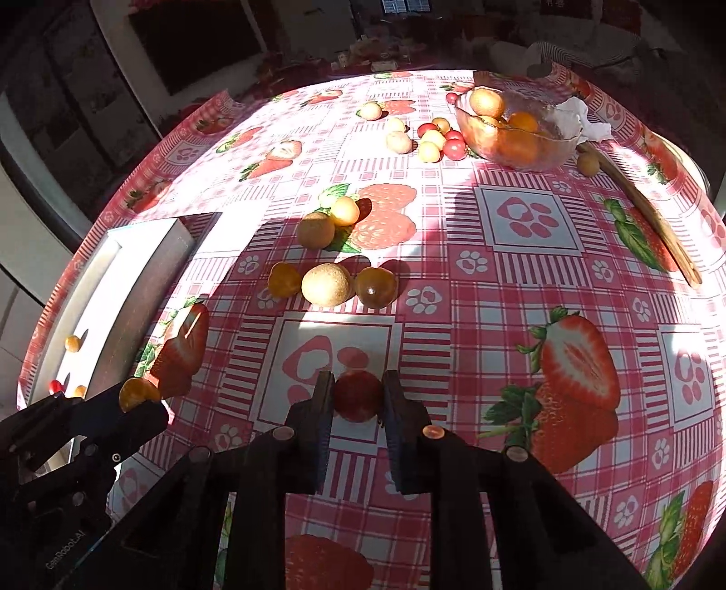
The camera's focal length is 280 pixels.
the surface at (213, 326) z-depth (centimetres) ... 17
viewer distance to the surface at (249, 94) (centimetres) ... 218
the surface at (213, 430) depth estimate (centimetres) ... 14
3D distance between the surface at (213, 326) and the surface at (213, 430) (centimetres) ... 7
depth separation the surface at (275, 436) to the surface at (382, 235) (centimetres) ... 11
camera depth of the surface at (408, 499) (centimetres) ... 10
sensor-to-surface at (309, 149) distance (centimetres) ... 28
